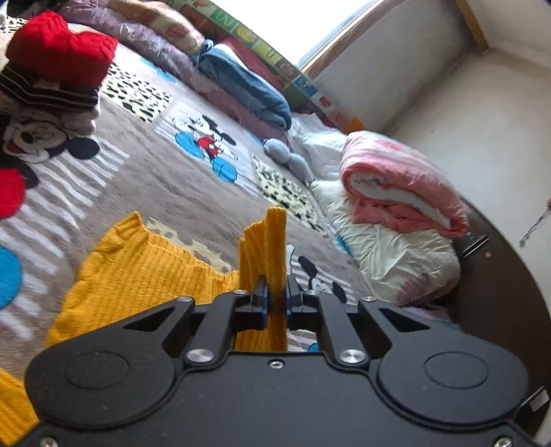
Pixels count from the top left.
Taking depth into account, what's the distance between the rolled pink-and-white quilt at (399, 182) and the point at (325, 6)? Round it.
138 cm
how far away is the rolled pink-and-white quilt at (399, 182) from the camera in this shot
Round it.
86 cm
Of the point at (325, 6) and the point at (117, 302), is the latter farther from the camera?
no
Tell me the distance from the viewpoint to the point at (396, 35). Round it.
132 cm
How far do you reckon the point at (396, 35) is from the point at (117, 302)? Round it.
205 cm
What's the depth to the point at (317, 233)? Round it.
75 cm
